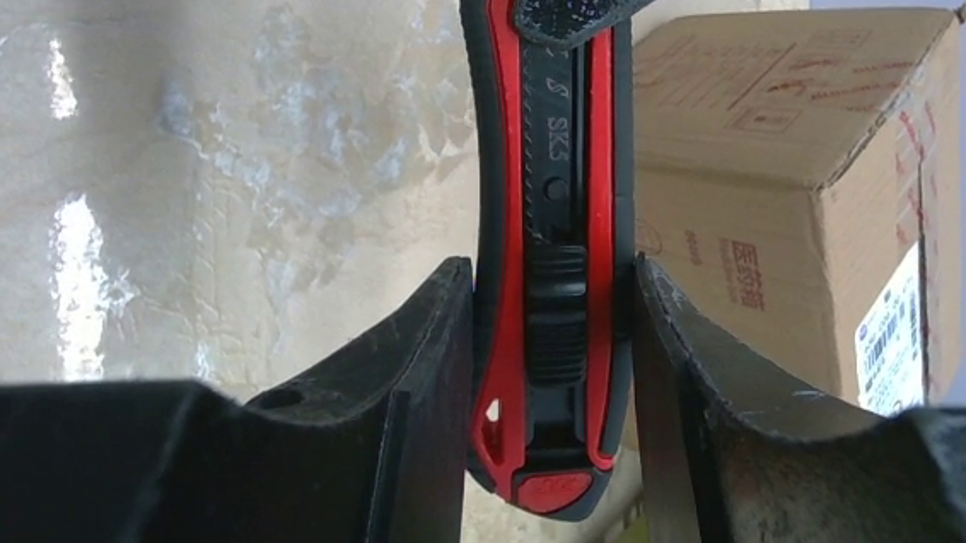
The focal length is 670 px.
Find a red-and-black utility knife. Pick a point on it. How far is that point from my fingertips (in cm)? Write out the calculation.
Where the fingertips would meet: pixel (553, 269), depth ≈ 14.9 cm
Red-and-black utility knife: pixel (555, 108), depth ≈ 13.0 cm
Forward = object depth − fingertip depth = 13.0 − 14.9 = -1.9 cm
Right of the fingertips ≈ 0.1 cm
Down from the fingertips ≈ -3.3 cm
Total distance = √(forward² + right² + down²) = √((-1.9)² + 0.1² + (-3.3)²) = 3.8 cm
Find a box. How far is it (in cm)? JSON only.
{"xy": [797, 134], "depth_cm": 29.3}
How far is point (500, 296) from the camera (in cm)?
11.4
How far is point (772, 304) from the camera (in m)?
0.30
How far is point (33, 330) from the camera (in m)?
0.23
